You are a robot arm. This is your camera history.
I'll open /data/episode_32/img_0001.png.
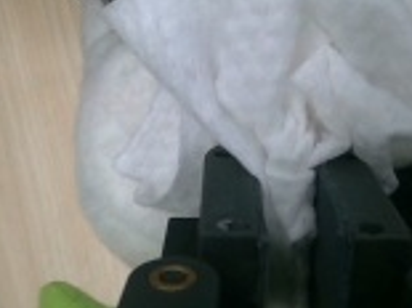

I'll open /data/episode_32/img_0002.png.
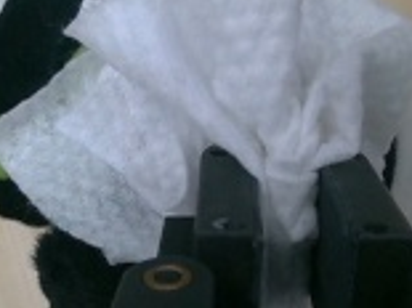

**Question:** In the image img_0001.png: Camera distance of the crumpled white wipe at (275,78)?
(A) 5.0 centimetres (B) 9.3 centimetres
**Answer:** B

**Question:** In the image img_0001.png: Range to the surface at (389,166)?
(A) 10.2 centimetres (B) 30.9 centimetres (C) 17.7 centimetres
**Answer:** A

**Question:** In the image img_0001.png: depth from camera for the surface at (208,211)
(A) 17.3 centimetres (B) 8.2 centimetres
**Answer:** B

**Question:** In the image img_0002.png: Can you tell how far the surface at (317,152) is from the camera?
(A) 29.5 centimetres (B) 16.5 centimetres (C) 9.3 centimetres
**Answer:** C

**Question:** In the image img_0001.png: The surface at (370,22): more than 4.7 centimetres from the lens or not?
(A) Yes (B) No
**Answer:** A

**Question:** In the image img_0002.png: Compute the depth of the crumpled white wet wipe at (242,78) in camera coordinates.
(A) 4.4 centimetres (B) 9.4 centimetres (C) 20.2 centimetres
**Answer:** B

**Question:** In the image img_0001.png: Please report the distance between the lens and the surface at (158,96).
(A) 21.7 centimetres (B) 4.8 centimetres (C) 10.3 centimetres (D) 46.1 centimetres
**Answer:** C

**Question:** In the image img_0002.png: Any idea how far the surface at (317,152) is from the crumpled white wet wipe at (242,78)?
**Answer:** 1.7 centimetres

